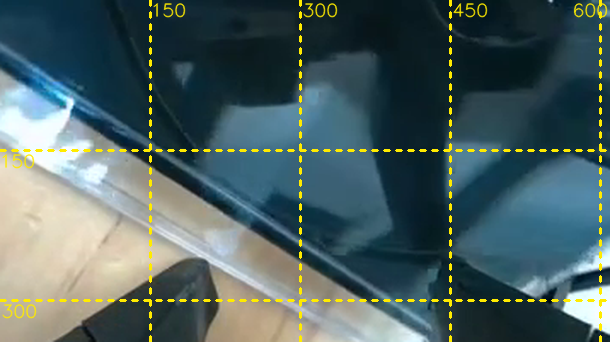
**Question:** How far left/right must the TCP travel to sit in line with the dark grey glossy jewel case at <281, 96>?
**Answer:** Maybe 0.007 metres to the left.

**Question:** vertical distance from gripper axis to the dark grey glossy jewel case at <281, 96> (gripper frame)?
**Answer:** Approximately 0.033 metres up.

